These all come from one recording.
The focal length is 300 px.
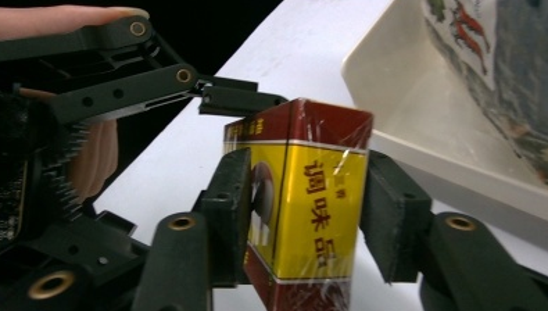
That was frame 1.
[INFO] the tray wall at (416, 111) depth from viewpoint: 0.269 m
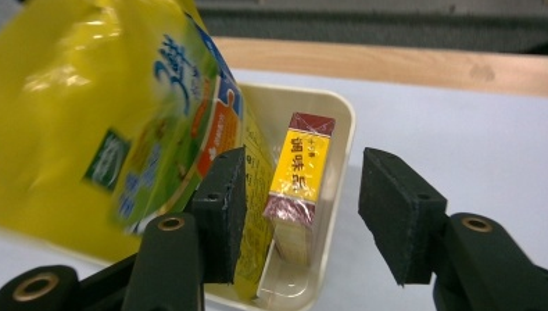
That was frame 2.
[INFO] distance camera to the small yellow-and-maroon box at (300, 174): 0.155 m
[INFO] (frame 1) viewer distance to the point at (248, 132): 0.114 m
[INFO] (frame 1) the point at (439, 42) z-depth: 0.212 m
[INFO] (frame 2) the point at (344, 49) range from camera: 0.369 m
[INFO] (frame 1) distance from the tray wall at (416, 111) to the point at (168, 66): 0.239 m
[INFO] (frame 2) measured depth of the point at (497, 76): 0.315 m
